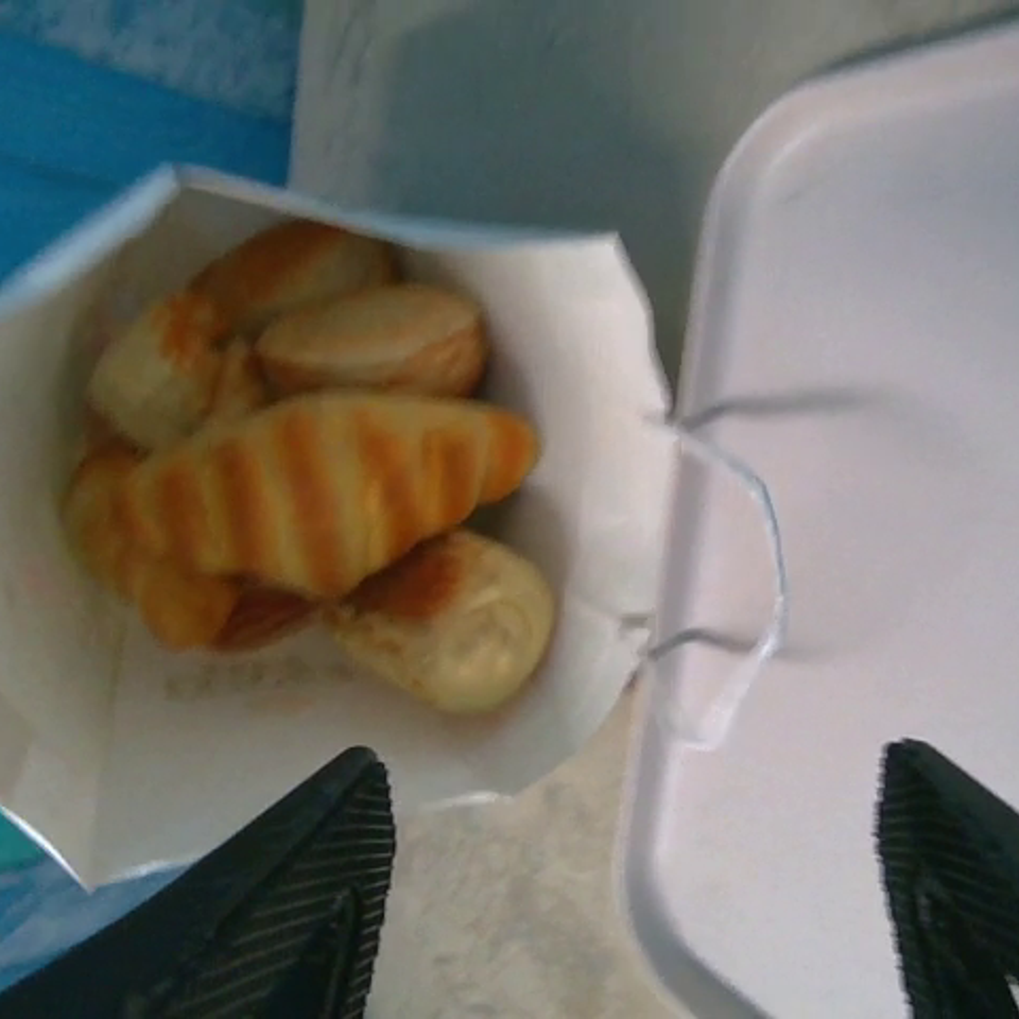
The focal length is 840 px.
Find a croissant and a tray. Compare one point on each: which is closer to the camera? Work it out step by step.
Croissant: pixel (298, 497), depth ≈ 28.7 cm
Tray: pixel (996, 323), depth ≈ 19.3 cm
Compare the depths: 19.3 < 28.7
Answer: tray
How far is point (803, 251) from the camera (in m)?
0.236
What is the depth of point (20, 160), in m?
0.535
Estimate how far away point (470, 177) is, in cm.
38.9
